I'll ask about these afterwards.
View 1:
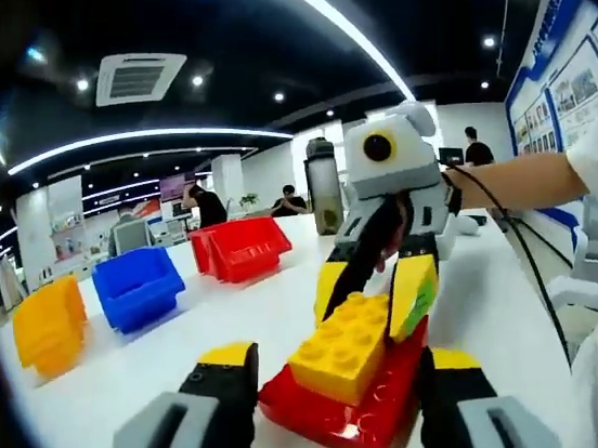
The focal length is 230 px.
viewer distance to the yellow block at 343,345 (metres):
0.09
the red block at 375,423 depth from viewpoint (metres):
0.05
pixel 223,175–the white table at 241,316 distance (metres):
5.81
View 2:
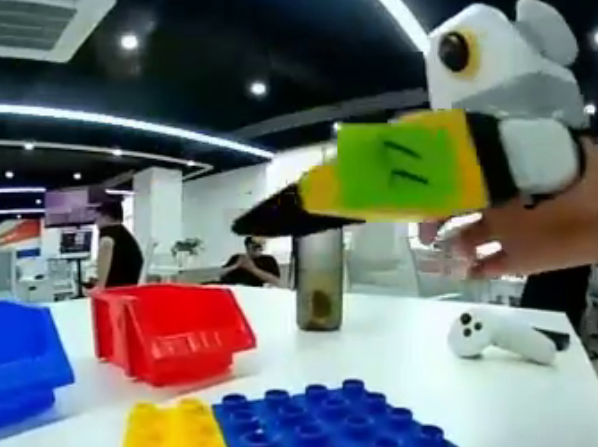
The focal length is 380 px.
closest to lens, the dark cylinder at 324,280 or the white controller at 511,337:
white controller
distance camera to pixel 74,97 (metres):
3.37
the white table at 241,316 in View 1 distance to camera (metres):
0.22
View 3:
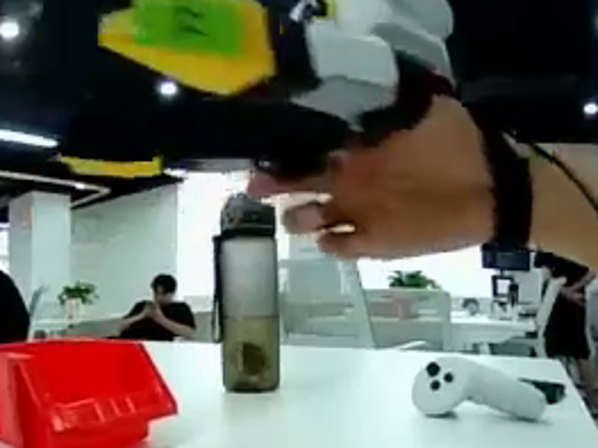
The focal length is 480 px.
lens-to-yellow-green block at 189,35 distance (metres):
0.13
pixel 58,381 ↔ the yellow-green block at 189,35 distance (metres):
0.38
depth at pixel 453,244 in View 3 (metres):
0.25
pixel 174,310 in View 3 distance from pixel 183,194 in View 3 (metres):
2.03
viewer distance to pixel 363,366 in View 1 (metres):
0.07
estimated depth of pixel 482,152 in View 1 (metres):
2.34
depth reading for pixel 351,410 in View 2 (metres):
0.12
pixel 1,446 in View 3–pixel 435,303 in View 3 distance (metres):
2.13
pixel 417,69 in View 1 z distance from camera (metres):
2.82
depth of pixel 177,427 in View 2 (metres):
0.10
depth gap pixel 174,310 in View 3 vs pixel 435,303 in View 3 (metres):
1.50
